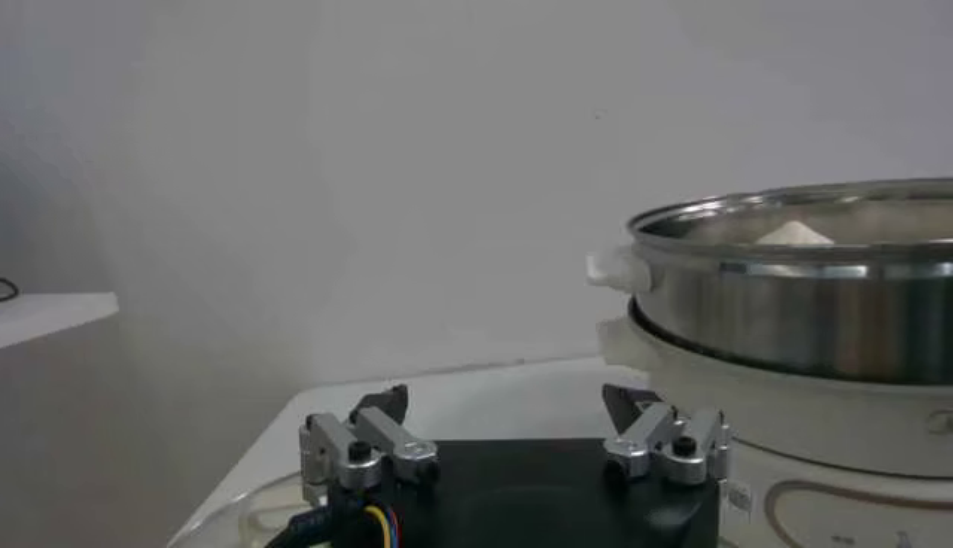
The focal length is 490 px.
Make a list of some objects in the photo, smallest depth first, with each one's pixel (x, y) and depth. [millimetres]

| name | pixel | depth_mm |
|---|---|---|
| stainless steel steamer pot | [876, 303] | 233 |
| white electric cooker | [815, 319] | 248 |

